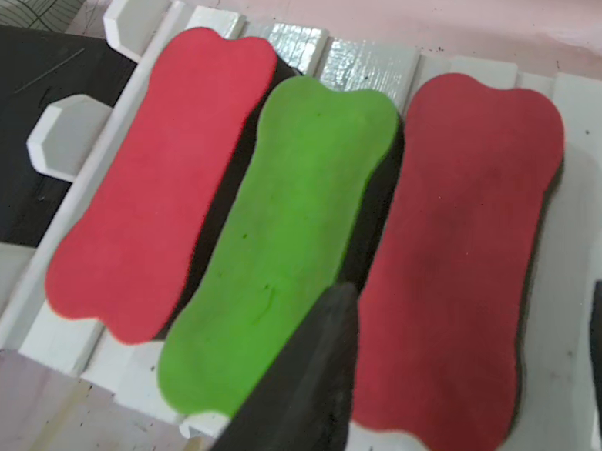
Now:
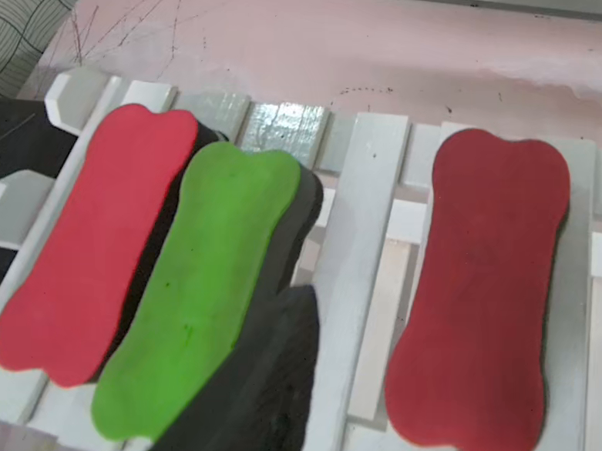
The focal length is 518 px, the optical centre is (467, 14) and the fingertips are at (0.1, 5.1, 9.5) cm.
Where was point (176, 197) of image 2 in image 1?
[252, 135]
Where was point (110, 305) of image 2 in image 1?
[178, 254]
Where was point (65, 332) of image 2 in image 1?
[127, 279]
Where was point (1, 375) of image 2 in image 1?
[53, 320]
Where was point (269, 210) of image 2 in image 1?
[363, 159]
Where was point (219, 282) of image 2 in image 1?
[304, 239]
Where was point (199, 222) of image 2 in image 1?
[280, 167]
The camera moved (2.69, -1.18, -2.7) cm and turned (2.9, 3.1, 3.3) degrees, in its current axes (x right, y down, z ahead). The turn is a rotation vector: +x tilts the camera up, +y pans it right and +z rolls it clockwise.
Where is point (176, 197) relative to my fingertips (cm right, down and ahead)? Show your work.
In image 1: (252, 135)
Lens distortion: small
Corrected for the turn = (252, 135) rotated by (-2.9, -3.1, -3.3) degrees = (224, 180)
Disparity in x = 224 - 176 = 48 px
Pixels from centre = 224 - 467 = -243 px
Depth = (focal length * move right - pixels from centre * move ahead) / disparity = (518 * 2.69 - (-243) * (-2.7)) / 48 = (1393.42 - 656.1) / 48 = 737.32 / 48 = 15.4 cm
Right of the camera ~ -8.7 cm
Down from the camera ~ 5.1 cm
From the fingertips = (right, down, depth) - fingertips = (-8.7, 5.1, 15.4) - (0.1, 5.1, 9.5) = (-8.8, 0.0, 5.9) cm
Between the fingers? no
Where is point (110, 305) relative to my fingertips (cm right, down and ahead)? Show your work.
In image 1: (178, 254)
Lens distortion: small
Corrected for the turn = (178, 254) rotated by (-2.9, -3.1, -3.3) degrees = (148, 313)
Disparity in x = 148 - 110 = 38 px
Pixels from centre = 148 - 467 = -319 px
Depth = (focal length * move right - pixels from centre * move ahead) / disparity = (518 * 2.69 - (-319) * (-2.7)) / 38 = (1393.42 - 861.3) / 38 = 532.12 / 38 = 14.0 cm
Right of the camera ~ -9.7 cm
Down from the camera ~ 7.4 cm
From the fingertips = (right, down, depth) - fingertips = (-9.7, 7.4, 14.0) - (0.1, 5.1, 9.5) = (-9.8, 2.3, 4.5) cm
Between the fingers? no
